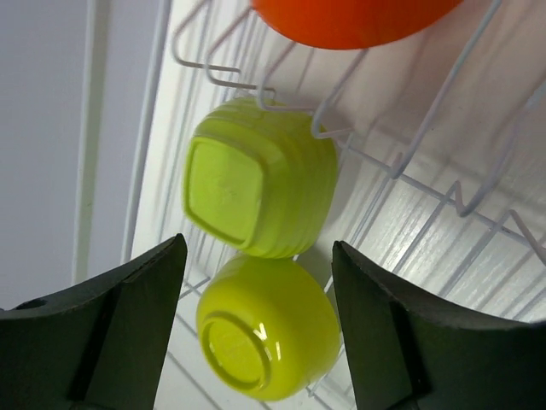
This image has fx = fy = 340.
Prompt: Which way should the end effector shift to line up with the rack at 243,73, left or right?
Response: Easy: left.

Prompt: remaining fingertip advance to the rack at 243,73? A rough figure will do.
Response: The rack at 243,73: 160 mm.

Prompt: Would the hand remain short of the orange bowl at 334,25 following a 80 mm forward move along its axis?
Response: No.

Prompt: how far left or right do the fingers have to go to be in line with the orange bowl at 334,25
A rough figure will do.
Response: Close to 29 mm right.

